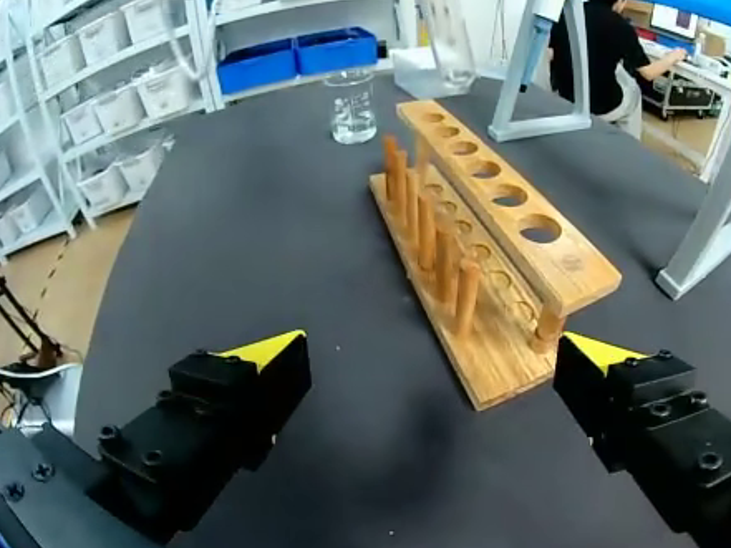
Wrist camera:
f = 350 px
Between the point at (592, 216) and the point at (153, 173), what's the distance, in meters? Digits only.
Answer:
2.173
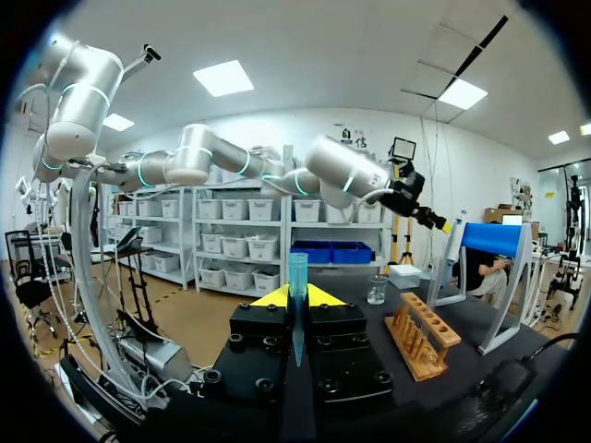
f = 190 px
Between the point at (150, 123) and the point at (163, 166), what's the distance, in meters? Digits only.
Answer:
3.454
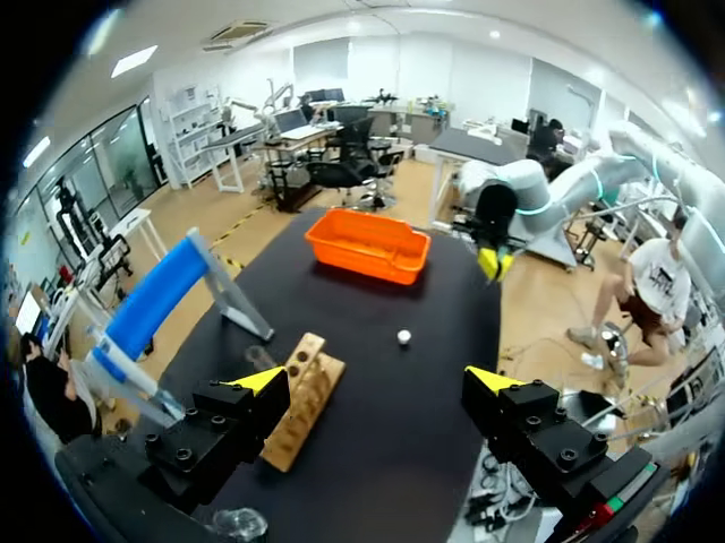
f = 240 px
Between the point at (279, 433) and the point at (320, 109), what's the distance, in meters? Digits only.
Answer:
5.323
